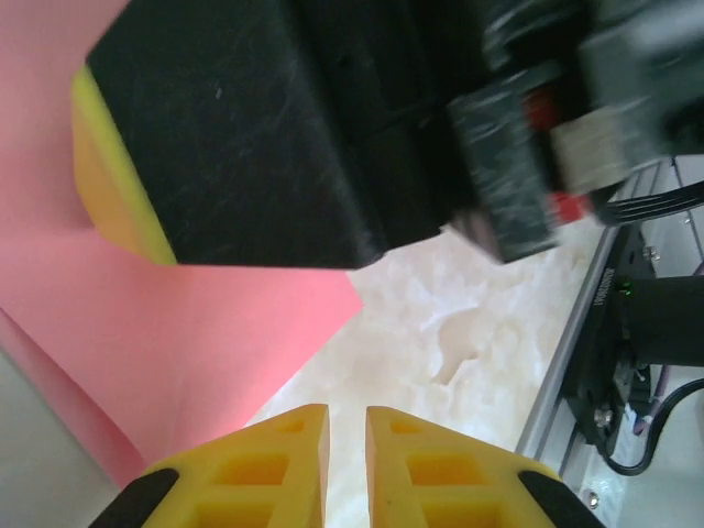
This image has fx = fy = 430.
For the paper located at (177,352), what's the left/right correction for the gripper? Best guess: 4.7 centimetres to the left.
if the hand moves 1 centimetre straight ahead, does it still fall short of the paper located at (177,352)
Answer yes or no. yes
